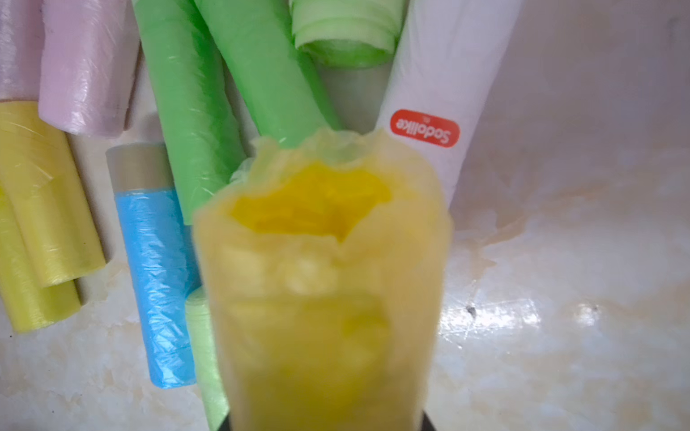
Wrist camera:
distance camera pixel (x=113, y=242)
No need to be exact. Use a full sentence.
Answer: Measured from the camera, pixel (x=113, y=242) is 240 mm away.
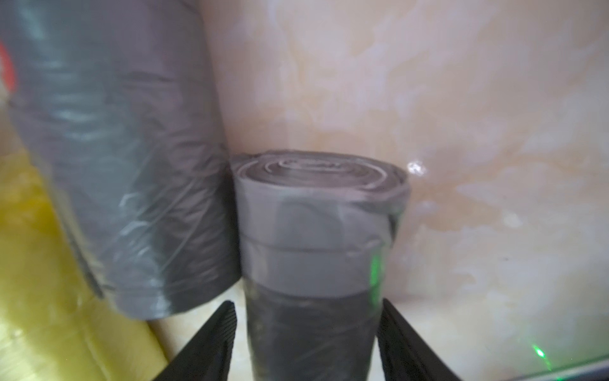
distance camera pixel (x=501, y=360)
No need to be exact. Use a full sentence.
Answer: Measured from the camera, pixel (x=501, y=360) is 107 mm away.
